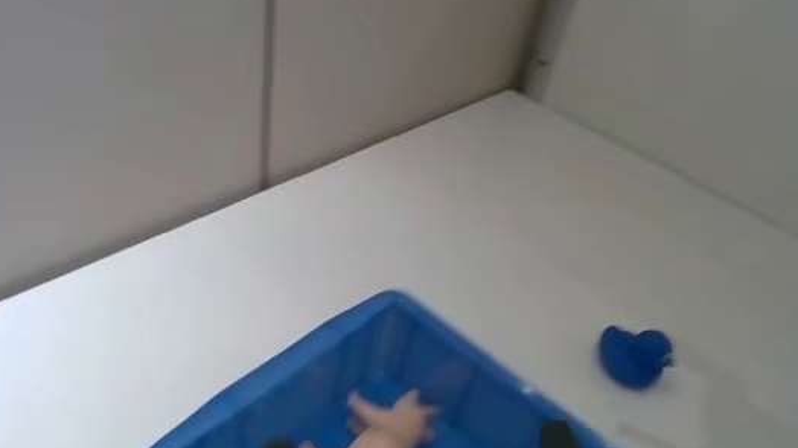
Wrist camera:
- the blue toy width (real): 4.9 centimetres
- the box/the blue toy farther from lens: the blue toy
